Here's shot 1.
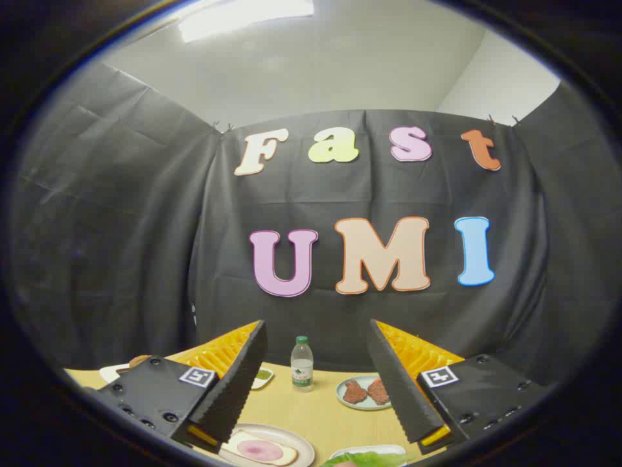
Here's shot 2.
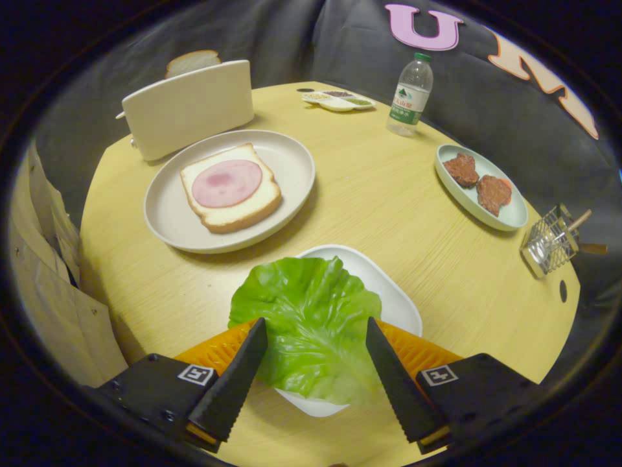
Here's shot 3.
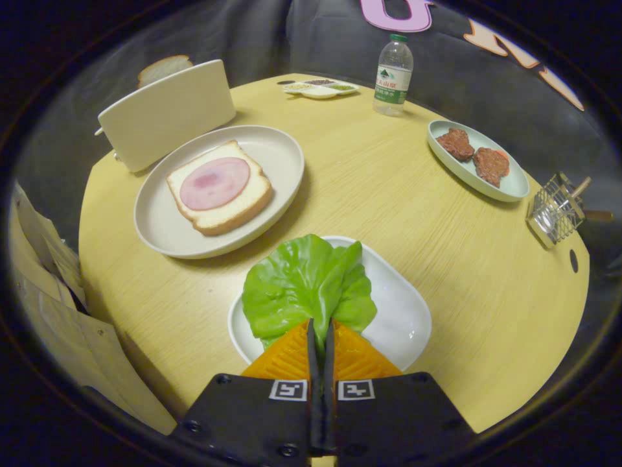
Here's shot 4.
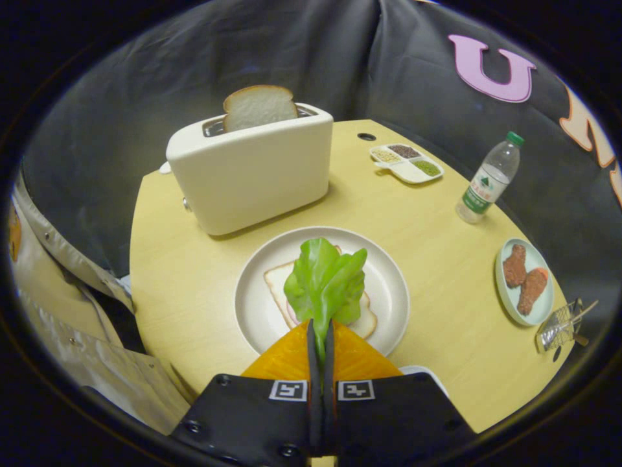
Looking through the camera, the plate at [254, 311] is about 22.3 centimetres away.
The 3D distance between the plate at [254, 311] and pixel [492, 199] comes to 42.1 centimetres.
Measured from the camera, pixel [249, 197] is 26.1 centimetres away.
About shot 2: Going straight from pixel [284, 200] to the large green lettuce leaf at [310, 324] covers 14.8 centimetres.
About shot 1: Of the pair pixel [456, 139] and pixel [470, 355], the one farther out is pixel [456, 139].
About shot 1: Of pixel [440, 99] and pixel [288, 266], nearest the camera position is pixel [288, 266].
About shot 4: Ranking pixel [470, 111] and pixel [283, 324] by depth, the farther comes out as pixel [470, 111].
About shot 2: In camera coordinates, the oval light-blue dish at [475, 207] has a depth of 22.3 centimetres.
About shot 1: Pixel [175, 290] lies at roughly 80.3 centimetres from the camera.
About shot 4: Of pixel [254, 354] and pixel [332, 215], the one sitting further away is pixel [332, 215].
